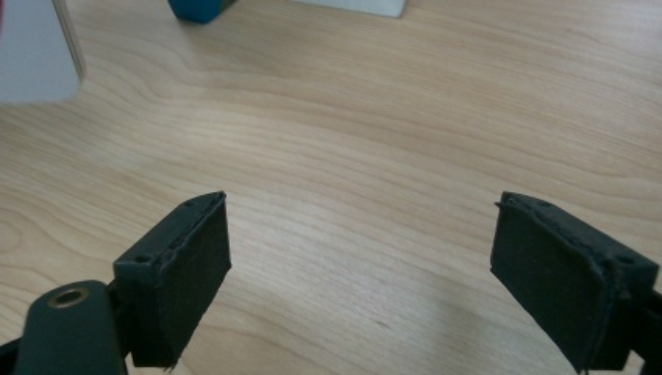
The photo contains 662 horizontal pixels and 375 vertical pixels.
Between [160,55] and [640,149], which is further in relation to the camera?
[160,55]

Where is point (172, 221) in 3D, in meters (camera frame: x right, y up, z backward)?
(-0.036, -0.008, -0.078)

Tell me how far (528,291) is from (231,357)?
94mm

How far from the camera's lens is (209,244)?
0.083 m

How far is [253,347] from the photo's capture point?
0.382 ft

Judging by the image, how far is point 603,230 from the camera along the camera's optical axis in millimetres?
129

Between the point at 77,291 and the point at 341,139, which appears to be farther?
the point at 341,139

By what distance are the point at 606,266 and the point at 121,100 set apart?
21.6cm

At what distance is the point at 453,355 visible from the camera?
11.1cm

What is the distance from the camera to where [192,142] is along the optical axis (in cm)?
16.6

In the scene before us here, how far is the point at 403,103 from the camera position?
170 mm

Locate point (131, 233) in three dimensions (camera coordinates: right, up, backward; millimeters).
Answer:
(-84, -20, -142)

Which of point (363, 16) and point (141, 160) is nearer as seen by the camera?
point (141, 160)

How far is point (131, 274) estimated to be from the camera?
61 mm

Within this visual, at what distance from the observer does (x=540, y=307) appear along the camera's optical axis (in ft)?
0.255

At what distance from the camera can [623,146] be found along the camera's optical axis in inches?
5.81

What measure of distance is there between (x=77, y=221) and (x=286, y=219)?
0.093 m

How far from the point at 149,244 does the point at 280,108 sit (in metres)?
0.119

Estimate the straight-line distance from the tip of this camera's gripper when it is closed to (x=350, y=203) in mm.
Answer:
30

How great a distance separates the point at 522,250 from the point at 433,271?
0.150 ft

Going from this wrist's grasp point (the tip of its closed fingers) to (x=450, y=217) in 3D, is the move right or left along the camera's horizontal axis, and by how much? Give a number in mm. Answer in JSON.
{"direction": "right", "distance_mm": 39}

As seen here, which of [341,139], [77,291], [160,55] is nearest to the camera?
[77,291]

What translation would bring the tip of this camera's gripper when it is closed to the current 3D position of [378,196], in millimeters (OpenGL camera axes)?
(12, 3, -31)

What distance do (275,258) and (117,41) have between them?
0.185 m

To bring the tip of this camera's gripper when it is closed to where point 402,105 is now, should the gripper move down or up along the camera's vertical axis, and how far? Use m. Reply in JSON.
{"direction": "up", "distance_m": 0.047}

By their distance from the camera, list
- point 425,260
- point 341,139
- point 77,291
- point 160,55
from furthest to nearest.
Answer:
point 160,55 → point 341,139 → point 425,260 → point 77,291

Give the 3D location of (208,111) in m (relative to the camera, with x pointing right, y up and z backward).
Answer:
(-0.063, 0.039, -0.176)
